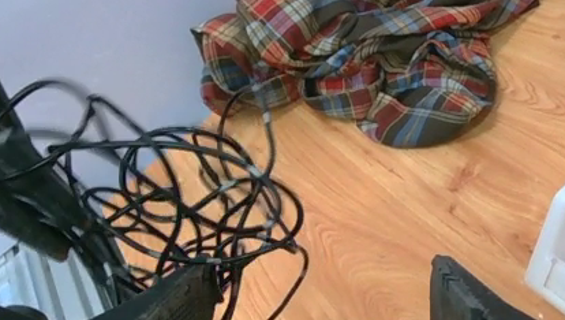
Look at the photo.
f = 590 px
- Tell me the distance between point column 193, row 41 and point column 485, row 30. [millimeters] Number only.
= 337
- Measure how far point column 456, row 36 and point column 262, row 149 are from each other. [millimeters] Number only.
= 227
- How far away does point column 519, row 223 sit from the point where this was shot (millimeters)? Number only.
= 422
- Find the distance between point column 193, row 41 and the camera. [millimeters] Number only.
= 711
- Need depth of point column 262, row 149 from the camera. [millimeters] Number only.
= 626
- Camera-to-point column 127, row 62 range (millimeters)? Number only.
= 690
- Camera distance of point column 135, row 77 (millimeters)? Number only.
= 701
